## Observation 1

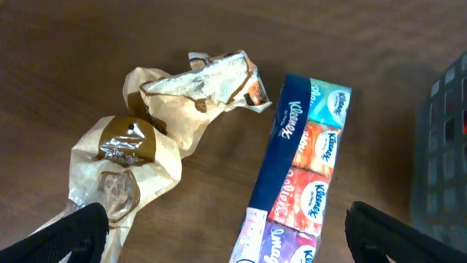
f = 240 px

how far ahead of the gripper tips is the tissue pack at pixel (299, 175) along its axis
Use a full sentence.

The remaining forward travel before the fingers are even with the tissue pack at pixel (299, 175) is 10.8 cm.

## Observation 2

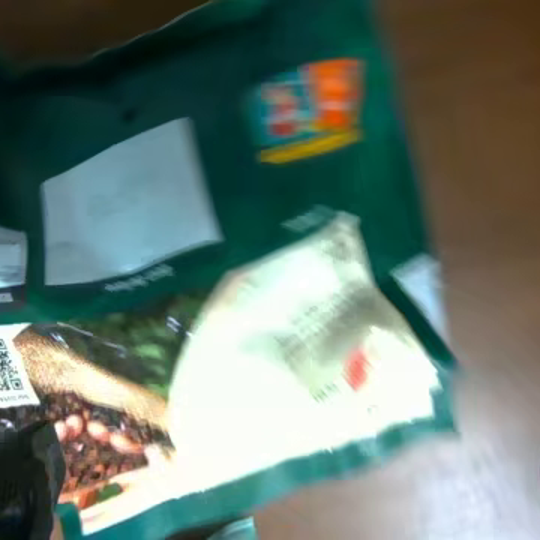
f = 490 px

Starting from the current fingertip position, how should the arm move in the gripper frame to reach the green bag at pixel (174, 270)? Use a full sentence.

Using the gripper's own axes, the move from the fingertips to the green bag at pixel (174, 270) is 4.4 cm to the left, 0.3 cm up and 7.6 cm forward.

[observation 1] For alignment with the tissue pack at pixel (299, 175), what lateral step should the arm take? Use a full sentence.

The side-to-side move that centers the gripper on the tissue pack at pixel (299, 175) is 6.1 cm to the right.

